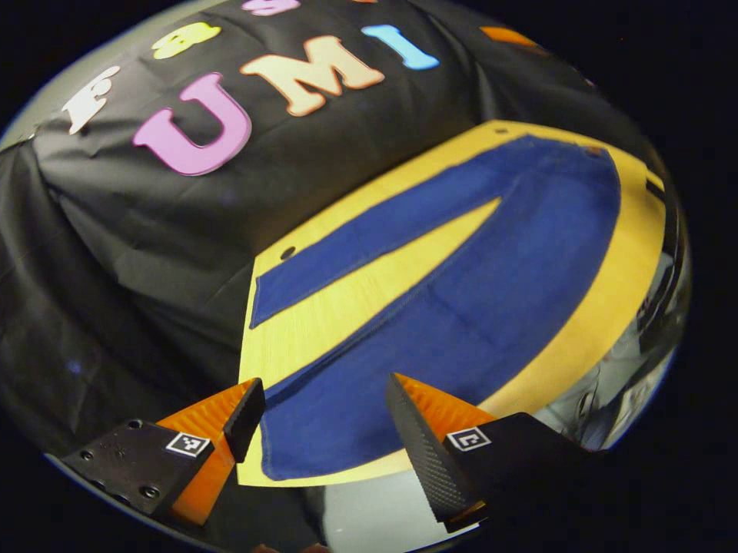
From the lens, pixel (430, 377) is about 10.0 inches away.
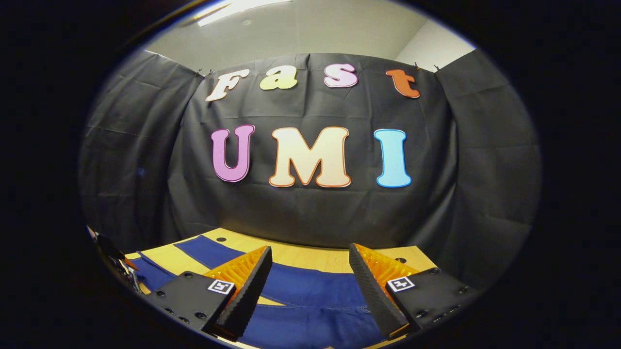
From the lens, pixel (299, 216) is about 26.2 inches away.
